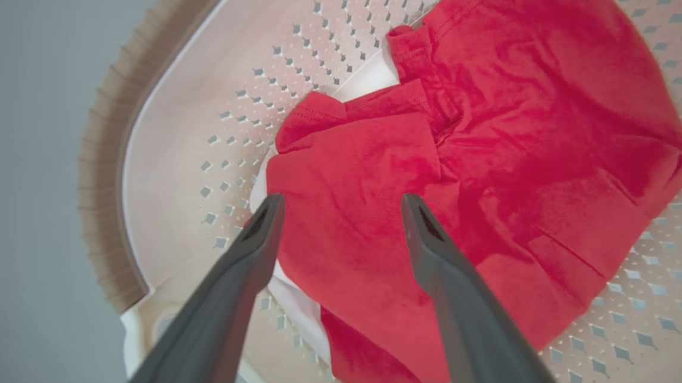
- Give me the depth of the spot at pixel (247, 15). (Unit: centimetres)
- 10.1 centimetres.
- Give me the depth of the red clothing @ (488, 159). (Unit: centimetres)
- 20.2 centimetres.
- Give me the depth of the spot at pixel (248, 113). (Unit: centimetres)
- 14.9 centimetres.
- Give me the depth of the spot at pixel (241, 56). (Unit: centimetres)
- 11.3 centimetres.
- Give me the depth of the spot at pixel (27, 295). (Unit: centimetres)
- 20.9 centimetres.
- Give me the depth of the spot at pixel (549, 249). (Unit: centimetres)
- 15.7 centimetres.
